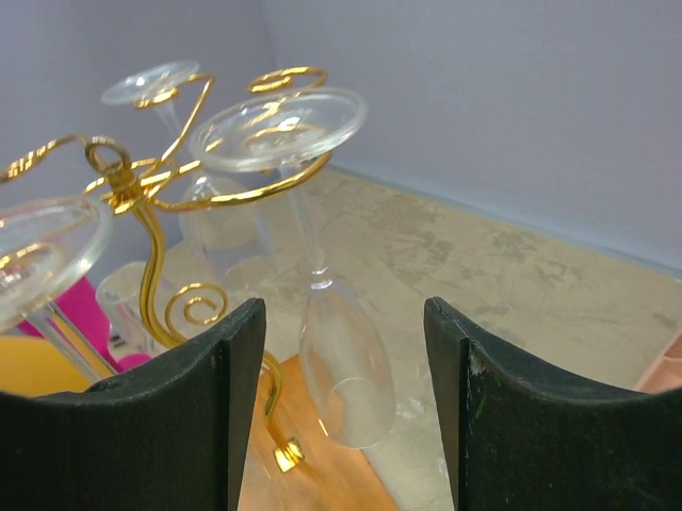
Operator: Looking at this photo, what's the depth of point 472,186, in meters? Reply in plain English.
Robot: Point 472,186 sits 0.673 meters from the camera.
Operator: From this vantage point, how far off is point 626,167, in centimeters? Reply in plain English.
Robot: The camera is separated from point 626,167 by 48.7 centimeters.
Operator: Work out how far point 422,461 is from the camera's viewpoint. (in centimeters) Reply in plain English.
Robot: From the viewpoint of this photo, point 422,461 is 39.1 centimeters away.
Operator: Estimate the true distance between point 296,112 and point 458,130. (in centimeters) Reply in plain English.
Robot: distance from point 296,112 to point 458,130 is roughly 52.3 centimeters
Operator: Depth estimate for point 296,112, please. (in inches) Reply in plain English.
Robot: In camera coordinates, point 296,112 has a depth of 6.3 inches.
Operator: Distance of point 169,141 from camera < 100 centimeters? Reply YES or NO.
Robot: YES.
